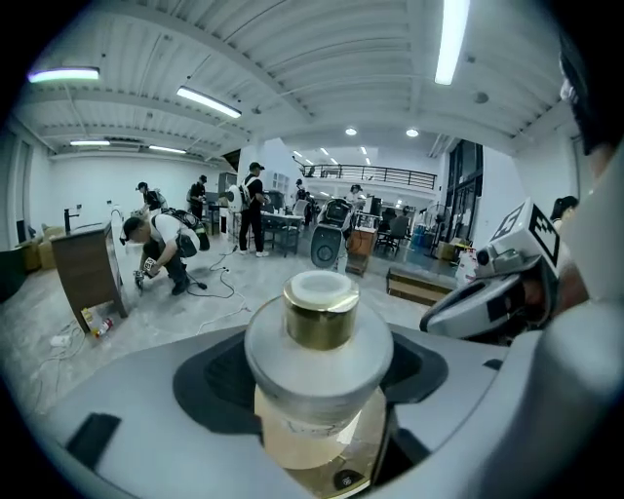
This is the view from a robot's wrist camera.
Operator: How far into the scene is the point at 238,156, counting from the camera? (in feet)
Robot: 14.2ft
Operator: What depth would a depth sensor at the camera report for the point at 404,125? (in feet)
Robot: 6.2ft
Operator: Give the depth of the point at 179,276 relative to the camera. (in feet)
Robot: 4.2ft
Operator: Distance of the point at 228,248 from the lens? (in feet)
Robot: 9.7ft
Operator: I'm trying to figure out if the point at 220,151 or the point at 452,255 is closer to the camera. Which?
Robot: The point at 452,255
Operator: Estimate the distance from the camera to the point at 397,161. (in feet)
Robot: 22.1ft
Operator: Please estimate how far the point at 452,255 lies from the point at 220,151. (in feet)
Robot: 25.6ft
